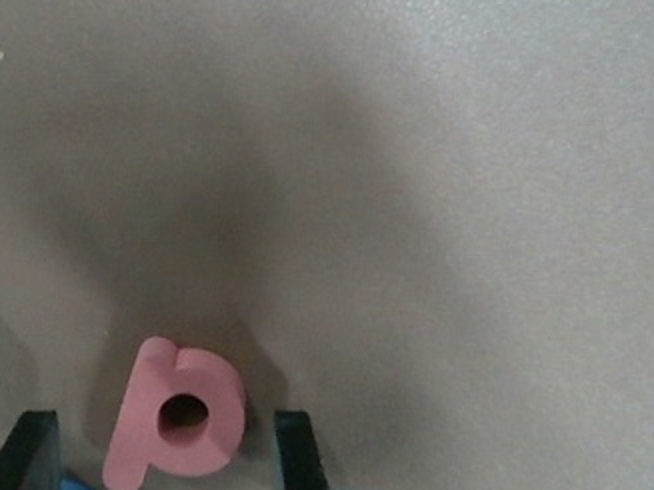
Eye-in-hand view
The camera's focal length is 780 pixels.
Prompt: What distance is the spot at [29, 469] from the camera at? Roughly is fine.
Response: approx. 5 inches

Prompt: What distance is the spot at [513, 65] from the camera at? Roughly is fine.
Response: approx. 6 inches

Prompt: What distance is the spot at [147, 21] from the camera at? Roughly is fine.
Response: approx. 5 inches

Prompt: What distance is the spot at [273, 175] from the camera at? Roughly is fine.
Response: approx. 6 inches

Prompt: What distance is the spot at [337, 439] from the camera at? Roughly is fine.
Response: approx. 7 inches

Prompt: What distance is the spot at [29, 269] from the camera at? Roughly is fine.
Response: approx. 6 inches

